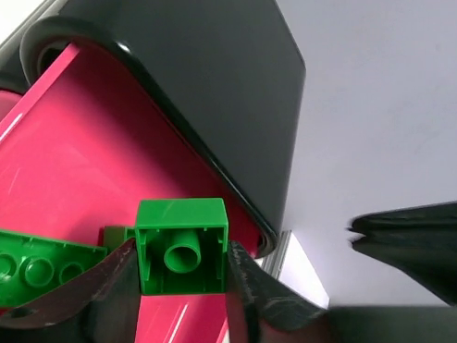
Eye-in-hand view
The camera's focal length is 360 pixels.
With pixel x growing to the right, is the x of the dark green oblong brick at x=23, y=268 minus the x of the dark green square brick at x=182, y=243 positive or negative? Negative.
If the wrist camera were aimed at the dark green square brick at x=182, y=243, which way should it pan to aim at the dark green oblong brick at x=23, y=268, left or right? Left.
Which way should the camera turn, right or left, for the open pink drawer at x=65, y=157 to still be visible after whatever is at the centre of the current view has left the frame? Left.
